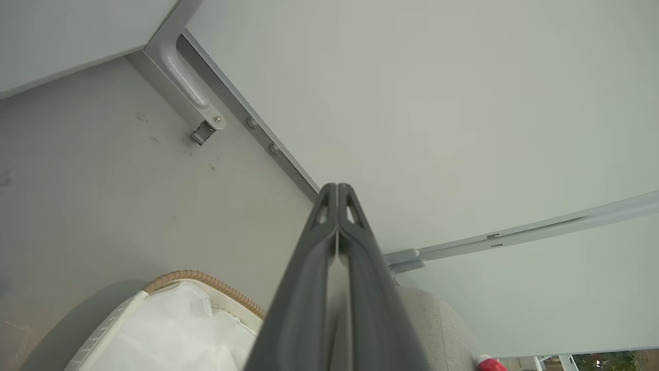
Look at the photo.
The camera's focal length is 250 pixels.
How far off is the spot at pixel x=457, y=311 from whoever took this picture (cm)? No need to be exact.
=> 109 cm
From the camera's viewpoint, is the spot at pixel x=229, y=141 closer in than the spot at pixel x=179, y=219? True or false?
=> false
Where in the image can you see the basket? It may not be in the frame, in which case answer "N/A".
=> x=206, y=280
